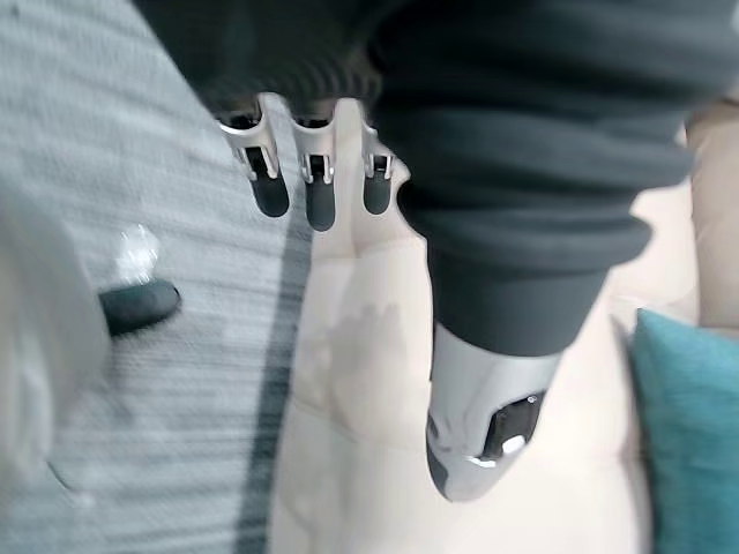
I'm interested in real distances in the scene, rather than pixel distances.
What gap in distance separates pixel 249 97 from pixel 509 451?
0.100m

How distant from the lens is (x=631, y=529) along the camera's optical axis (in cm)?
37.3

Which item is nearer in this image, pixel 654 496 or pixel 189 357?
pixel 654 496

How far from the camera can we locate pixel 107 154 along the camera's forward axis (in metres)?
0.546

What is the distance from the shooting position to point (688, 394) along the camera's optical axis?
0.358 meters

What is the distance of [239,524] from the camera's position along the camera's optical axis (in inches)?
22.65

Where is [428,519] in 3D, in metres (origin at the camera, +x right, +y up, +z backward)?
(0.040, -0.183, -0.272)

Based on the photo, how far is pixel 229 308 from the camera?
60.9 cm

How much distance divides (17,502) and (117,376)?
18.8 cm

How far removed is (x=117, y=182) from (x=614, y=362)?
0.734 meters

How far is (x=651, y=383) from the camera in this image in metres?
0.393

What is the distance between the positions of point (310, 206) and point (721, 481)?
46.1 centimetres

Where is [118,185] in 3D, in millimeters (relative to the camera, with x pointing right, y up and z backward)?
(-404, 155, -549)

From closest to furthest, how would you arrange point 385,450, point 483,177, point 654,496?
point 483,177 → point 385,450 → point 654,496

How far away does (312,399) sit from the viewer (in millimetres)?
426

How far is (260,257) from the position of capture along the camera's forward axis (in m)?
0.641

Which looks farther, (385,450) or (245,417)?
(245,417)

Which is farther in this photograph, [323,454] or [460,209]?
[323,454]

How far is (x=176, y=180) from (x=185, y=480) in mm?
482

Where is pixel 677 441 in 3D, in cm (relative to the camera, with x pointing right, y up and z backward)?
(32.1, -16.8, -37.2)

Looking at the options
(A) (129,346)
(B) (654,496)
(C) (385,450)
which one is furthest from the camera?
(A) (129,346)

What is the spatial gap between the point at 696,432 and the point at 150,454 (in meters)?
0.701

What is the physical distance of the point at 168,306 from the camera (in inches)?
21.61
